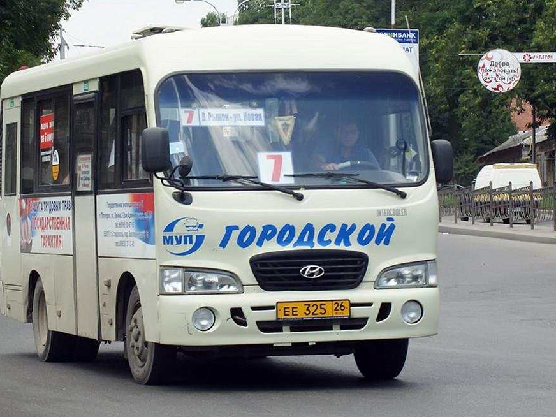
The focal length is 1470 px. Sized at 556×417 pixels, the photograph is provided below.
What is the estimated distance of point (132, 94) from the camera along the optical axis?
11411 mm

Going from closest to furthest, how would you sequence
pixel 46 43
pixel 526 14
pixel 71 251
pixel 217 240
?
1. pixel 217 240
2. pixel 71 251
3. pixel 46 43
4. pixel 526 14

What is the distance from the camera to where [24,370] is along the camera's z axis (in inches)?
508

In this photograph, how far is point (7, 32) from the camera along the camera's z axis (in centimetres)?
3457

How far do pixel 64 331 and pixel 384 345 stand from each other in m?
3.20

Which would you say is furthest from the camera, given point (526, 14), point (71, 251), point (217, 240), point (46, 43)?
point (526, 14)

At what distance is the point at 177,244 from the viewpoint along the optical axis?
1054 cm

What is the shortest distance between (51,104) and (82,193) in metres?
1.30

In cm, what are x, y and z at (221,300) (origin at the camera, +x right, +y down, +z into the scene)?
(-40, 65, 1039)

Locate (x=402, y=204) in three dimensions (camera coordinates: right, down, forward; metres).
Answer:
(0.92, -0.03, 10.91)

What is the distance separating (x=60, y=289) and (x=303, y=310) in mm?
3503

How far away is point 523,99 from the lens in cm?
6129

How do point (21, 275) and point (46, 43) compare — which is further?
point (46, 43)

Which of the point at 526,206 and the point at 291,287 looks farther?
the point at 526,206

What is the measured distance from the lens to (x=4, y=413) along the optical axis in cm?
953

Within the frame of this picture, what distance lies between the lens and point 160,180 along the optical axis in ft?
34.8

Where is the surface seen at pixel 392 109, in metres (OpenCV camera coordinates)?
(0.88, -0.75, 11.25)

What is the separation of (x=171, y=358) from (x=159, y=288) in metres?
0.71

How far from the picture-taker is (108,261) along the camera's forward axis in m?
11.8

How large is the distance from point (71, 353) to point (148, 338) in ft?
11.3

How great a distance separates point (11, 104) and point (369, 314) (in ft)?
18.5

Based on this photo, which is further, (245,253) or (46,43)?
(46,43)

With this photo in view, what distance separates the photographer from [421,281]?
1089cm
